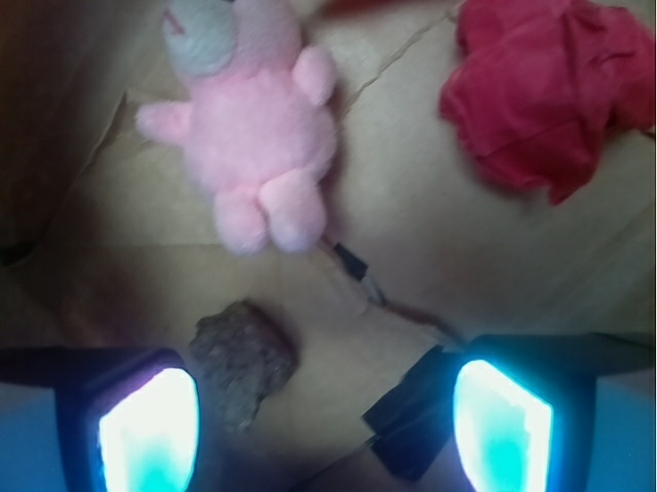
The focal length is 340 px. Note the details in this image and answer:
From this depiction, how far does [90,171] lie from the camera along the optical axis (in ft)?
0.434

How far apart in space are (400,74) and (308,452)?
15.4cm

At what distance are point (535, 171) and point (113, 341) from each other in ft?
0.561

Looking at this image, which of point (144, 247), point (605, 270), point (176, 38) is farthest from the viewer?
point (144, 247)

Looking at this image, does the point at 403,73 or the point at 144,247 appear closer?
the point at 403,73

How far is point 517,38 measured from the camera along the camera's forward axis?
7.0cm

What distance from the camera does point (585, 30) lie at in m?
0.061

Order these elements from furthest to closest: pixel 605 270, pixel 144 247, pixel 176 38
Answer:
pixel 144 247 > pixel 605 270 > pixel 176 38

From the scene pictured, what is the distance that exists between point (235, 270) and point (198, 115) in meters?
0.060

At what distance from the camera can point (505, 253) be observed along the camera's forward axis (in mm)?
112

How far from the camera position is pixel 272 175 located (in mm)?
90

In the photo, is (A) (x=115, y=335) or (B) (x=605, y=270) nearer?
(B) (x=605, y=270)

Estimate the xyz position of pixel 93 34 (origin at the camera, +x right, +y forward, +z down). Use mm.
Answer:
(-77, 111, -77)

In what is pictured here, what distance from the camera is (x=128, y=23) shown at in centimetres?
11.2

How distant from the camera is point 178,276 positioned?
0.137 meters

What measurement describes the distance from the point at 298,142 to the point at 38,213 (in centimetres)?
12.4

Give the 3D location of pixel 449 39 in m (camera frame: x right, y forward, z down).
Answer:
(0.043, 0.101, -0.066)

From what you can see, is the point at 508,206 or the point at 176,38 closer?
the point at 176,38

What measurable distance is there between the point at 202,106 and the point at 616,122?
98mm

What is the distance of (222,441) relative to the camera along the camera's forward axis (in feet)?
0.503

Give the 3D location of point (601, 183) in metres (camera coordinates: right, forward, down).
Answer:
(0.093, 0.101, -0.021)

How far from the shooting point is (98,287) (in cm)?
14.6

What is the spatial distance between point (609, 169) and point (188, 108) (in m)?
0.132
